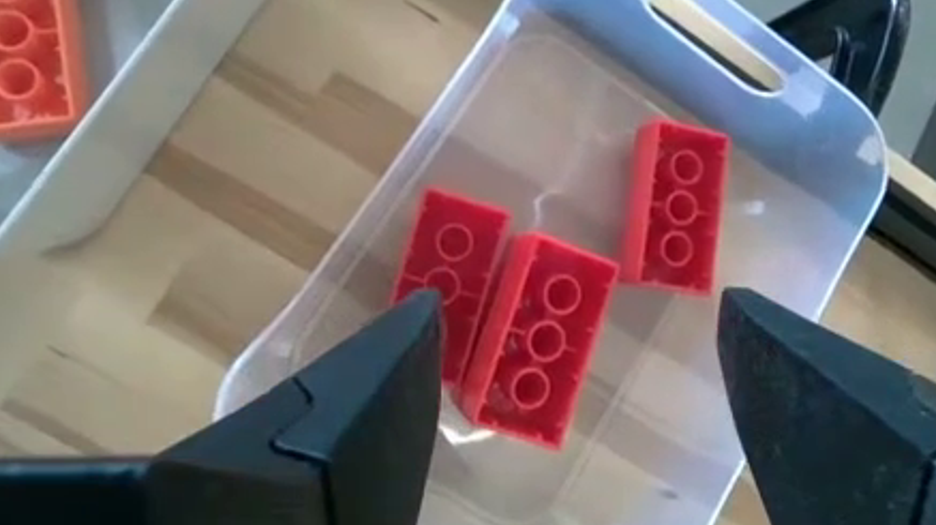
Q: Tell me how far into the scene the orange-red studded block @ (11, 13) sits, measured from the camera. Give it in inches.
A: 8.7 inches
Q: Tell me how far into the scene the red block @ (536, 343) sits, measured from the camera. Give it in inches.
A: 9.2 inches
Q: Does the orange-red studded block @ (11, 13) appear on the left or right relative to the tool tip?
A: Left
Q: teleop check: sideways distance from claw to the red block @ (536, 343)? Give it in inches.
A: 0.2 inches left
Q: up or down in the cam view to aim at the orange-red studded block @ (11, 13)
A: Up
